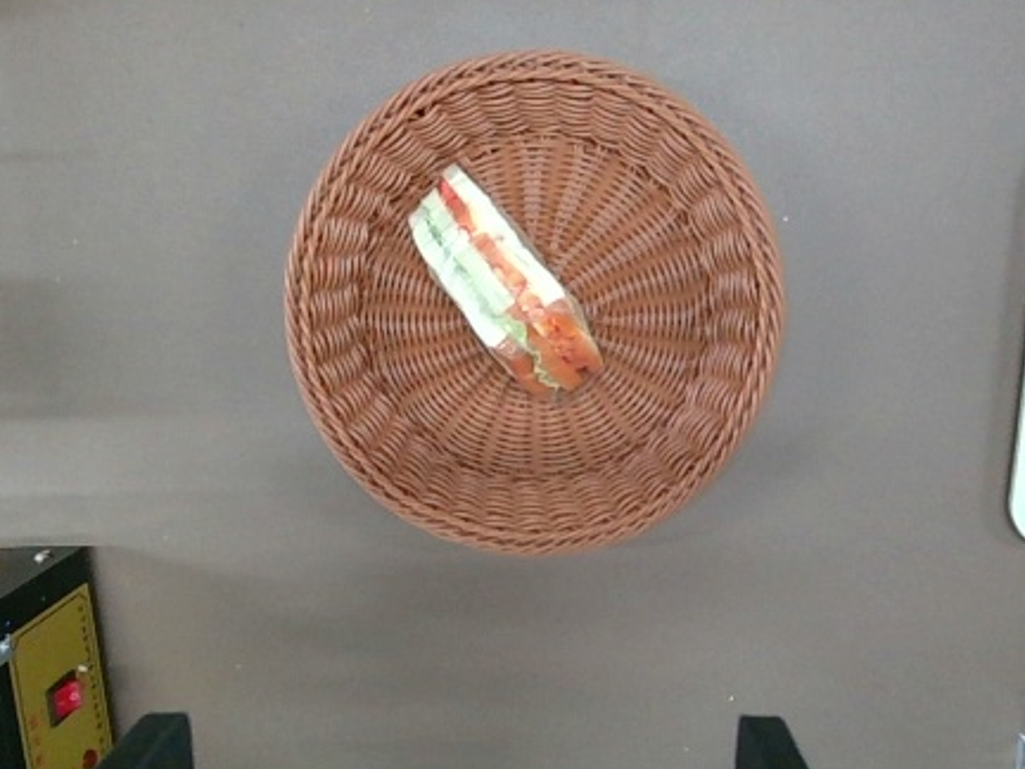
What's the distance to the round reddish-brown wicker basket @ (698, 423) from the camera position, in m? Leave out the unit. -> 0.575
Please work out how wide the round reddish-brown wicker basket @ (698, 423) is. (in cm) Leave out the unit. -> 29.1
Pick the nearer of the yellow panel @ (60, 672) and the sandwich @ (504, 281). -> sandwich
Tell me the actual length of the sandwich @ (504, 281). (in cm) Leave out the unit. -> 14.2
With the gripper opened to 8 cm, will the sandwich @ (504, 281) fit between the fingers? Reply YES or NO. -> YES
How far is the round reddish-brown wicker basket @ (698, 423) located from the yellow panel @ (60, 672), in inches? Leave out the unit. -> 17.2
